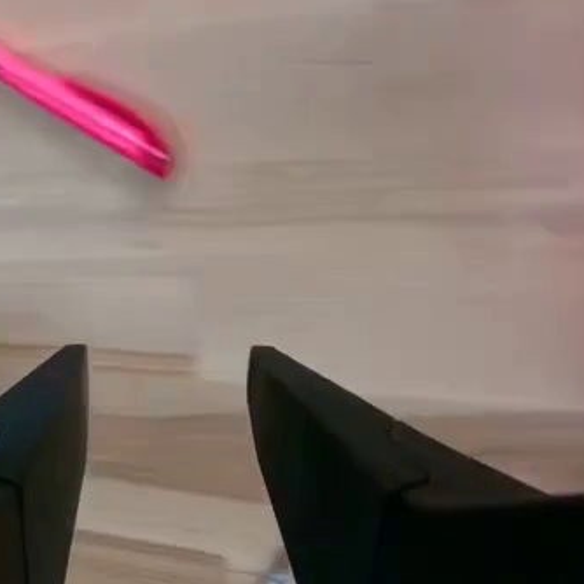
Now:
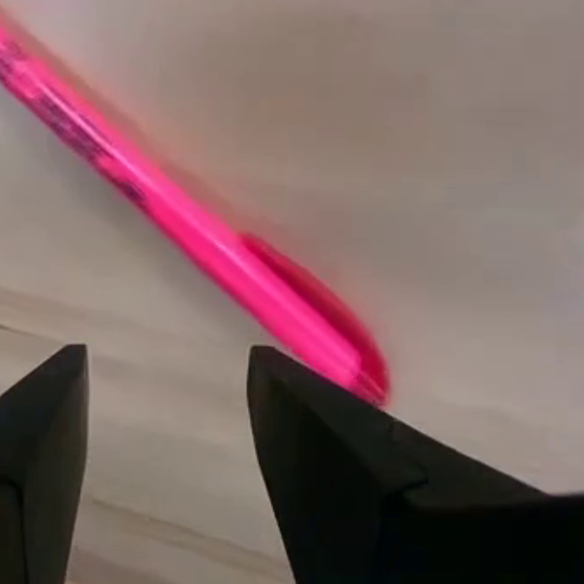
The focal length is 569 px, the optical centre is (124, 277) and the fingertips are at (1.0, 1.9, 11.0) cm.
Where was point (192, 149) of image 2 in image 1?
[27, 38]
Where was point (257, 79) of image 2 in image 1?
out of view
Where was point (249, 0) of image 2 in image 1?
out of view
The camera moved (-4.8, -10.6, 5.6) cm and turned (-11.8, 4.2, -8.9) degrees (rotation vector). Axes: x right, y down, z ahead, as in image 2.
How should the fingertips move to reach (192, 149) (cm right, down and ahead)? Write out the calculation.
In image 1: (27, 38)
Lens distortion: small
With the camera's turn undone = (27, 38) rotated by (11.8, -4.2, 8.9) degrees = (22, -138)
Disparity in y = -138 − 149 = -287 px
Pixels from centre = -138 − 277 = -415 px
Depth = (focal length × move down − pixels from centre × move ahead) ÷ disparity = (569 × (-10.6) − (-415) × 5.6) ÷ (-287) = (-6031.4 − (-2324)) ÷ (-287) = -3707.4 ÷ (-287) = 12.9 cm
Right of the camera = (x − centre x) × depth ÷ focal length = (192 − 124) × 12.9 ÷ 569 = 1.5 cm
Down from the camera = (y − centre y) × depth ÷ focal length = (149 − 277) × 12.9 ÷ 569 = -2.9 cm
From the fingertips = (right, down, depth) − fingertips = (1.5, -2.9, 12.9) − (1.0, 1.9, 11.0) = (0.5, -4.8, 1.9) cm
Would closing now pinch that exact spot? no
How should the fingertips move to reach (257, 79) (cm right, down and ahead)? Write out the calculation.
In image 1: out of view, so can't triangulate
Depth ≈ 11.7 cm
Right of the camera = (x − centre x) × depth ÷ focal length = (257 − 124) × 11.7 ÷ 569 = 2.7 cm
Down from the camera = (y − centre y) × depth ÷ focal length = (79 − 277) × 11.7 ÷ 569 = -4.1 cm
From the fingertips = (right, down, depth) − fingertips = (2.7, -4.1, 11.7) − (1.0, 1.9, 11.0) = (1.7, -6.0, 0.7) cm
Would closing now pinch that exact spot? no
